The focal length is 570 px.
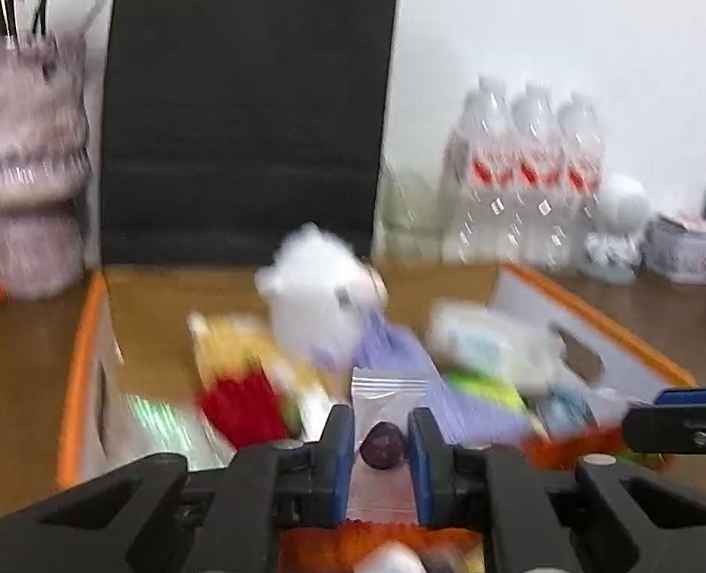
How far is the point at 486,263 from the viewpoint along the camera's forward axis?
18.57 inches

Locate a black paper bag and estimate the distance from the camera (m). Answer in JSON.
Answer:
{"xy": [249, 106], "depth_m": 0.471}

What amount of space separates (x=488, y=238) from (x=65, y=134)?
1.543 ft

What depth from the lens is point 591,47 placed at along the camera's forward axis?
62.5 centimetres

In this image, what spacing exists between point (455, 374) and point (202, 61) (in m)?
0.33

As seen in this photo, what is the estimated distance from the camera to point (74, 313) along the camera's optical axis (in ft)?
1.54

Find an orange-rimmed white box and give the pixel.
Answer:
[596,315]

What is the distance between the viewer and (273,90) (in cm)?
46.9

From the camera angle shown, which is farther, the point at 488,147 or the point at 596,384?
the point at 488,147

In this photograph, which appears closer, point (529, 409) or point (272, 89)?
point (529, 409)

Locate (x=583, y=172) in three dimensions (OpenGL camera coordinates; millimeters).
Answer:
(272, 136, -628)

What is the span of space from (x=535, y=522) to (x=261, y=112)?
1.492 feet

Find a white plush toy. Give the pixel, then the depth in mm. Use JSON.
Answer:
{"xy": [322, 292], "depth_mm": 301}

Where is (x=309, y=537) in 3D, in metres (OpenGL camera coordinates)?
(-0.019, -0.103, -0.217)

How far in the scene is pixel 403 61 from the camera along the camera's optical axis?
1.945ft

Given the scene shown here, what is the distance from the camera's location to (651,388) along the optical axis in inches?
12.52

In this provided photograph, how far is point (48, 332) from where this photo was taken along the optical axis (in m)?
0.43

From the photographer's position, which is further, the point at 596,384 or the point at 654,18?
the point at 654,18

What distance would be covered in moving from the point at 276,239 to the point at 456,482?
1.424ft

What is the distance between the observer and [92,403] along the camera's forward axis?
0.853ft
